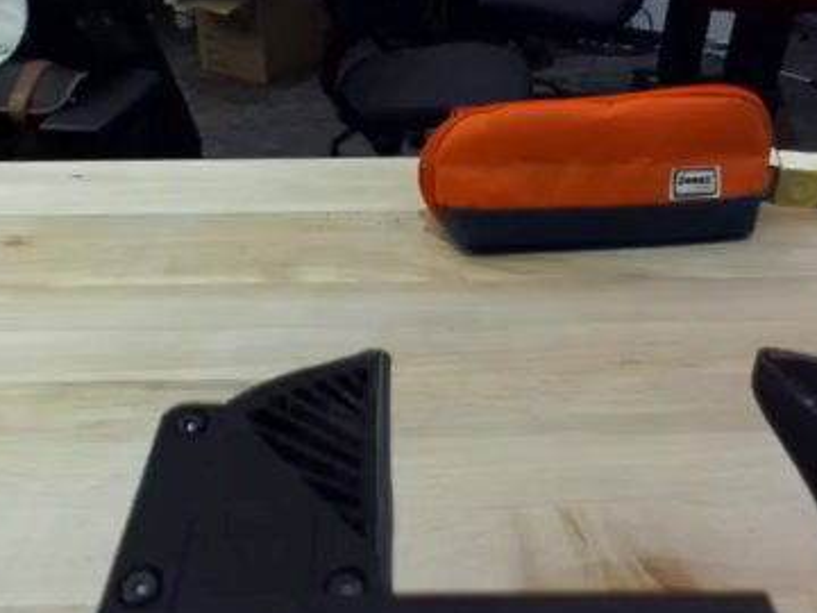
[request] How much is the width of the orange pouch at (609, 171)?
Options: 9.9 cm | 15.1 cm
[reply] 9.9 cm
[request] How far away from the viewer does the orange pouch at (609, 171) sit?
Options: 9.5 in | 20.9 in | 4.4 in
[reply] 20.9 in
